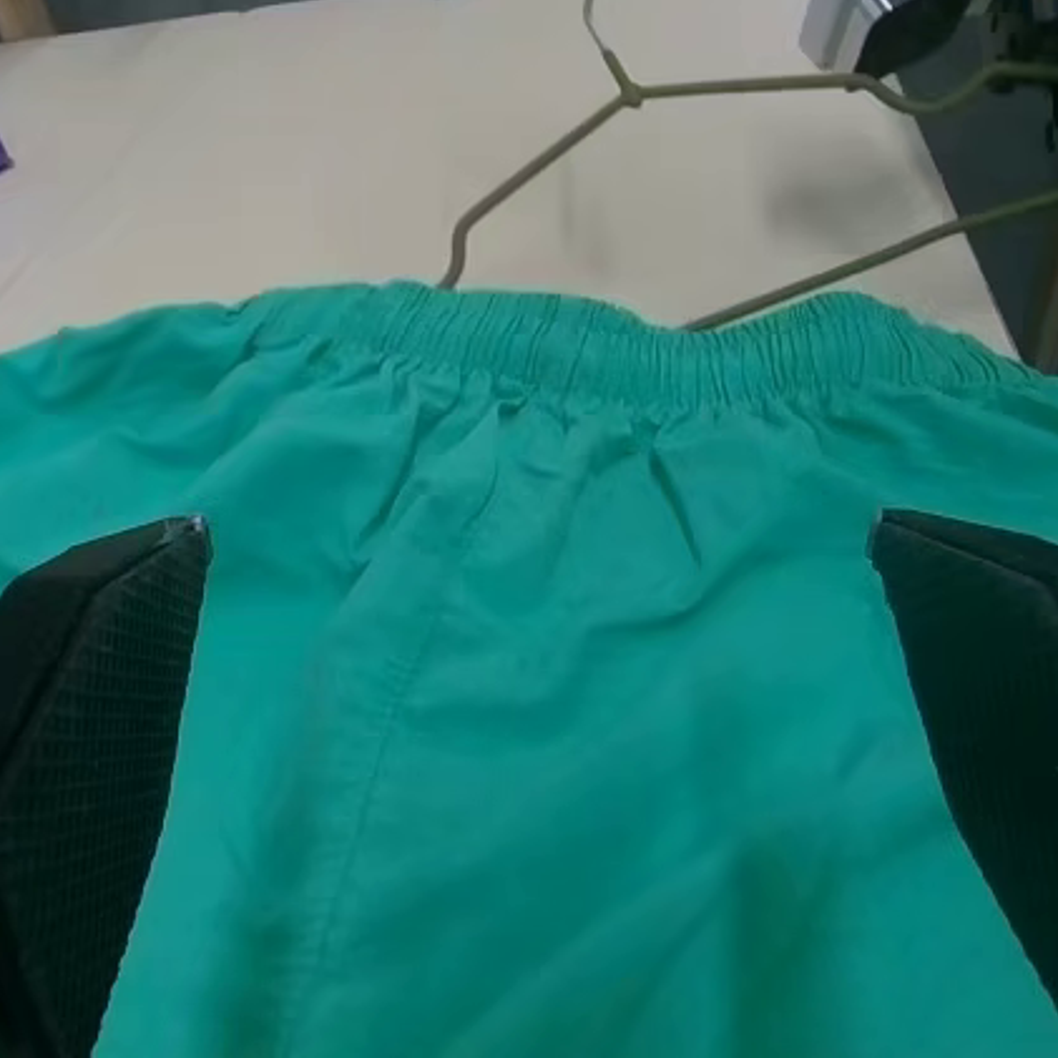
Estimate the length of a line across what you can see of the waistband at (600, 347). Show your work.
Actual size: about 19.0 cm
Edges: (256, 340), (1003, 357)
Size in pixels = sqrt((1003 - 256)^2 + (357 - 340)^2) = 747 px
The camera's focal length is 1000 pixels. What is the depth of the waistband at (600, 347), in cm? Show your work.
Depth = focal length * actual size / size in pixels = 1000 * 19.0 / 747 = 25.4 cm
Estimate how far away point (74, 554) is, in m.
0.088
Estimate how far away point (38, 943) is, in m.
0.065
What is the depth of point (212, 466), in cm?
25.0
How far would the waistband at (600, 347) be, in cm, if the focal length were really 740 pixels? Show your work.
Depth = focal length * actual size / size in pixels = 740 * 19.0 / 747 = 18.8 cm
